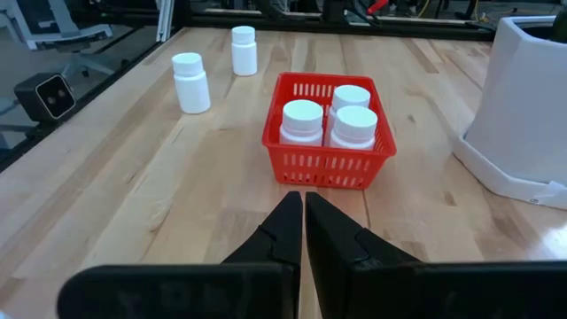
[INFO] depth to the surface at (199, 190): 11.0 in.
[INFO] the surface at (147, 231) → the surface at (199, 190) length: 2.3 in.
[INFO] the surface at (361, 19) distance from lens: 27.1 in.
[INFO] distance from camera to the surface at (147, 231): 9.4 in.
